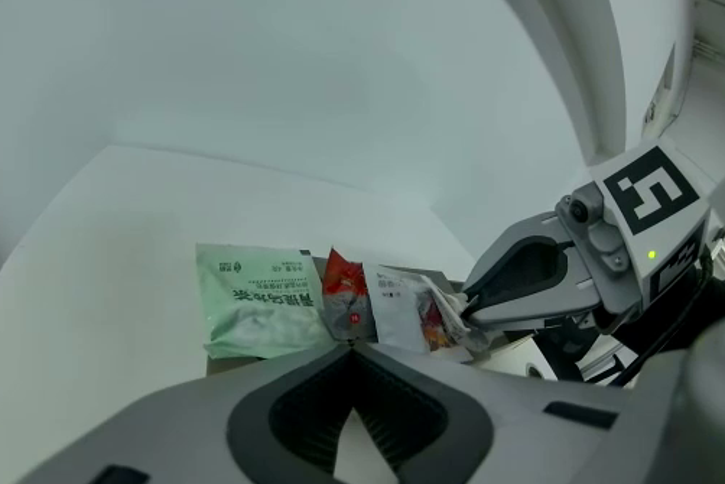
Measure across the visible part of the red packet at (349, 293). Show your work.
True span ≈ 3.5 cm
Opposite edges: (322, 298), (367, 291)
Span in pixels = sqrt((367 - 322)^2 + (298 - 291)^2) = 46 px
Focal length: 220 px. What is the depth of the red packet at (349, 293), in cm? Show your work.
Distance from the camera = focal length * true span / span in pixels = 220 * 3.5 / 46 = 16.7 cm
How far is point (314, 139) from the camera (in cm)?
40.8
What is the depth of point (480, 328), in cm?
15.4
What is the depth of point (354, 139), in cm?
43.2
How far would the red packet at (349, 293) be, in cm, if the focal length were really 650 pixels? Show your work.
Distance from the camera = focal length * true span / span in pixels = 650 * 3.5 / 46 = 49.5 cm
